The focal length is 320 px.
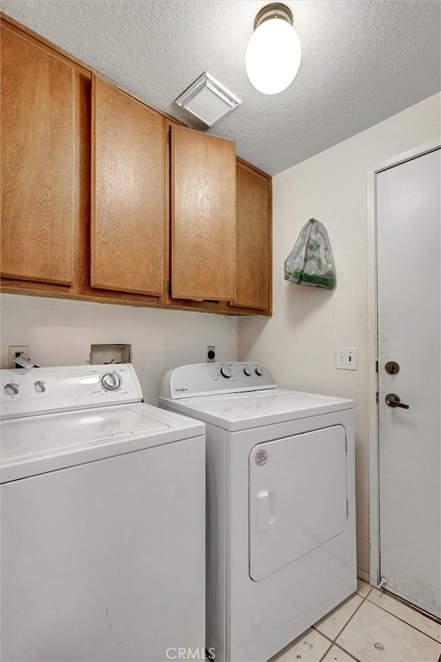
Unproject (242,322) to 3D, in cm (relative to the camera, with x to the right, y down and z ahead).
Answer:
(17, -7, 244)

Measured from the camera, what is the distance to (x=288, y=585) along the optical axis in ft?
4.33

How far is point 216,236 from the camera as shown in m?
1.76

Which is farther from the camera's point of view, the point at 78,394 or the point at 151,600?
the point at 78,394

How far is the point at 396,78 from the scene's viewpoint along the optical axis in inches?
56.2

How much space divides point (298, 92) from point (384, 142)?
54 cm

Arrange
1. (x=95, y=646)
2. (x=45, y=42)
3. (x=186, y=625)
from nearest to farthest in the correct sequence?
(x=95, y=646) → (x=186, y=625) → (x=45, y=42)

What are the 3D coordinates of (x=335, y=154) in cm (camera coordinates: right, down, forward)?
(68, -105, 191)

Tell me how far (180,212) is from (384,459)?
1638 millimetres

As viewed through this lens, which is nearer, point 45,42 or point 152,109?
point 45,42

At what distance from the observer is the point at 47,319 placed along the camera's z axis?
1.57m

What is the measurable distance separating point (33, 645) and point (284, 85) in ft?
6.17

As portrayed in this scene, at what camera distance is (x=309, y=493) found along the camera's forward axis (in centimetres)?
139

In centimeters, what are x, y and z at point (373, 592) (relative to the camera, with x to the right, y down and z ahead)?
(76, 130, 160)

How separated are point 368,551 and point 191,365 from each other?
4.40 feet

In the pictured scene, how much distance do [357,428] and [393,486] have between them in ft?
1.01

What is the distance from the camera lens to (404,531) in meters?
1.57

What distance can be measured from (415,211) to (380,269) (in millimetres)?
305

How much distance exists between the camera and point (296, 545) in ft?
4.39

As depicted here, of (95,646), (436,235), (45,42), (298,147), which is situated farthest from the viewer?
(298,147)

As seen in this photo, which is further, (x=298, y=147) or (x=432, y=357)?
(x=298, y=147)

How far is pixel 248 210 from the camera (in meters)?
2.11

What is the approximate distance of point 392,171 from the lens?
165 centimetres
